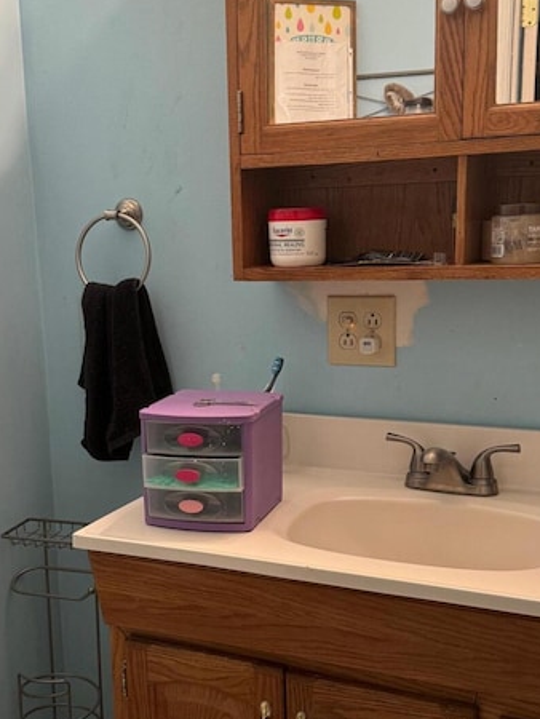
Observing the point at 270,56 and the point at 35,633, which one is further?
the point at 35,633

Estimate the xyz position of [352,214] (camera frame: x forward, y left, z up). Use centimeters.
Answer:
(167, -15, 27)

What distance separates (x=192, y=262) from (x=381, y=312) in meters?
0.41

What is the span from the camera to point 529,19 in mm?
1357

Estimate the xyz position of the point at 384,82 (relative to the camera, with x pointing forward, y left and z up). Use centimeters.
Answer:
(147, -18, 45)

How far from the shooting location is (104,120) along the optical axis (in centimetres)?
185

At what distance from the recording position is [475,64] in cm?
137

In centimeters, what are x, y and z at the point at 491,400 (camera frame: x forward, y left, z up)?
(162, -40, -7)

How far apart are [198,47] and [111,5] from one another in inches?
8.6

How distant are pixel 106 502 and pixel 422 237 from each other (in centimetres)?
91

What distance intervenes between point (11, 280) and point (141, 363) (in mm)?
351

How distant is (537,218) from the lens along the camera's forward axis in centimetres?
142

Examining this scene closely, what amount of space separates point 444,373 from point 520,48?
567mm

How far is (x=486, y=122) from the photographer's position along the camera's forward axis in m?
1.37

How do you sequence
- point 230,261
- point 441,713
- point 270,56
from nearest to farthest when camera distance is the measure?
point 441,713, point 270,56, point 230,261

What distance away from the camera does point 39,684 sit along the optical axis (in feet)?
6.56

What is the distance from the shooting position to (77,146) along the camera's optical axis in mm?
1884

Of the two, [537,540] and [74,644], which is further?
[74,644]

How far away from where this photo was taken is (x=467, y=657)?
1.23 m

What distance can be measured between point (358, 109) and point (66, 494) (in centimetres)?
109

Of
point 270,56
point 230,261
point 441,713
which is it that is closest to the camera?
point 441,713

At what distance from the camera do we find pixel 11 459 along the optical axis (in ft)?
6.25
